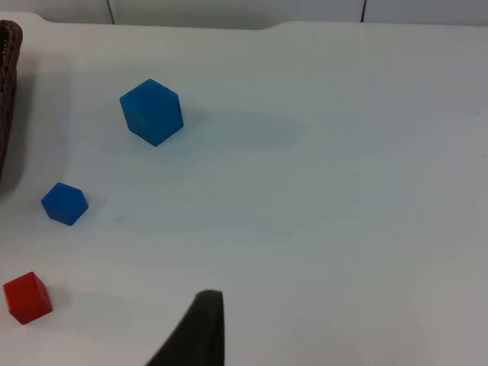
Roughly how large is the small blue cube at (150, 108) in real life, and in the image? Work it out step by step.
Physical size ~ 6.7 cm
Edge pixels: (137, 87), (168, 135)
Apparent size = sqrt((168 - 137)**2 + (135 - 87)**2) = 57 px
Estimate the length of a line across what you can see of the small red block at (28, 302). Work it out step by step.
Physical size ~ 3.9 cm
Edge pixels: (17, 278), (36, 318)
Apparent size = sqrt((36 - 17)**2 + (318 - 278)**2) = 44 px
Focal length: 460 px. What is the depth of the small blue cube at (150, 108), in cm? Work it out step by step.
Depth = focal length * physical size / apparent size = 460 * 6.7 / 57 = 54.1 cm
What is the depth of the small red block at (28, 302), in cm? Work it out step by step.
Depth = focal length * physical size / apparent size = 460 * 3.9 / 44 = 40.8 cm
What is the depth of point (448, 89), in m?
0.609
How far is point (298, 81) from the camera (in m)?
0.630
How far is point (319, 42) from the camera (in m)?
0.688
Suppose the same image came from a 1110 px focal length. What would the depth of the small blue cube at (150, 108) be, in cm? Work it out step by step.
Depth = focal length * physical size / apparent size = 1110 * 6.7 / 57 = 130.5 cm
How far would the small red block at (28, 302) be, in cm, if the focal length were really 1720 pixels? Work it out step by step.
Depth = focal length * physical size / apparent size = 1720 * 3.9 / 44 = 152.5 cm
